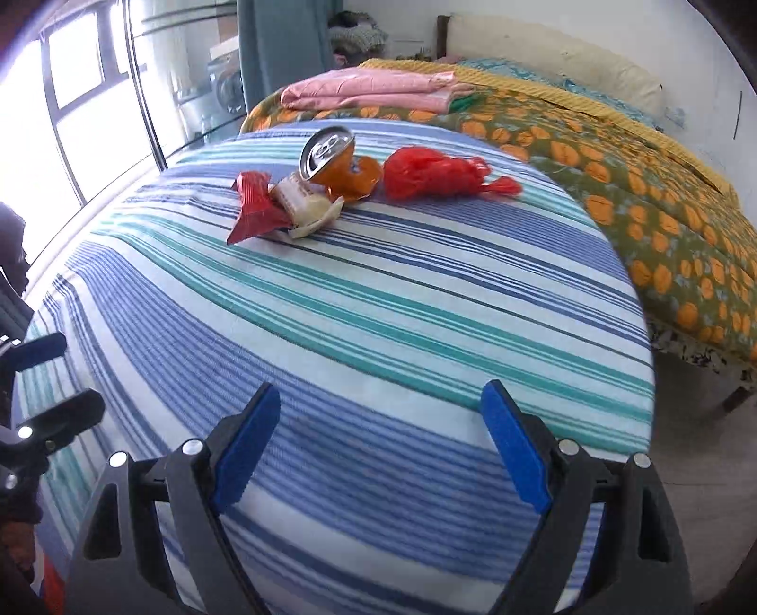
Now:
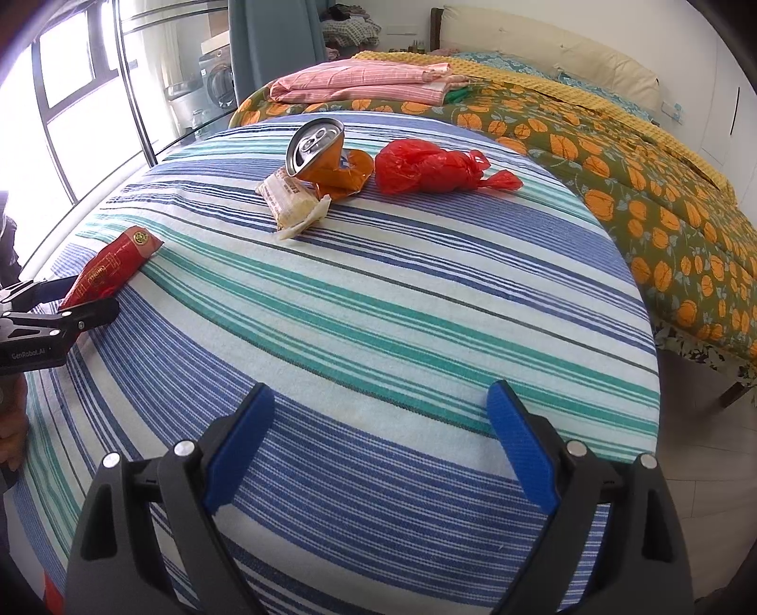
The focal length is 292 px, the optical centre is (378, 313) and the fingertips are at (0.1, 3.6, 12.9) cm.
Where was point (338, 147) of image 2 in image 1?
[349, 153]
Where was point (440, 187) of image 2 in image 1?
[444, 191]
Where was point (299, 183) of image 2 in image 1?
[312, 187]
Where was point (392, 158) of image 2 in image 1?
[400, 164]
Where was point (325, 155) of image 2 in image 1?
[337, 161]
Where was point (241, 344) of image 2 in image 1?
[258, 331]
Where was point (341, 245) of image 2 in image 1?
[352, 244]
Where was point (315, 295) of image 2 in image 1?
[328, 288]
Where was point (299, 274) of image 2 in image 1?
[313, 269]
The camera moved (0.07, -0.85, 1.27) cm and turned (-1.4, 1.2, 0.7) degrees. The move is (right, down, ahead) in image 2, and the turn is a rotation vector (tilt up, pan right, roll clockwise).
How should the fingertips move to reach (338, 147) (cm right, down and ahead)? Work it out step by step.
Same point in image 1: (349, 153)
Lens distortion: too large to triangulate
Depth ≈ 17.2 cm
Right of the camera ≈ -2.7 cm
Down from the camera ≈ -11.2 cm
Offset = (right, down, depth) - fingertips = (-2.7, -11.2, 17.2) - (0.1, 3.6, 12.9) = (-2.8, -14.8, 4.3) cm
Would closing now pinch that exact spot? no
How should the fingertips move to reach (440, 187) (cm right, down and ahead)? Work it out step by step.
Same point in image 1: (444, 191)
Lens distortion: small
Corrected for the turn = (444, 191) rotated by (1.4, -1.2, -0.7) degrees = (437, 182)
Parallax in y = 182 - 187 = -5 px, too small to triangulate
Depth ≈ 20.4 cm
Right of the camera ≈ 4.7 cm
Down from the camera ≈ -9.6 cm
Offset = (right, down, depth) - fingertips = (4.7, -9.6, 20.4) - (0.1, 3.6, 12.9) = (4.6, -13.2, 7.5) cm
Would closing now pinch that exact spot? no
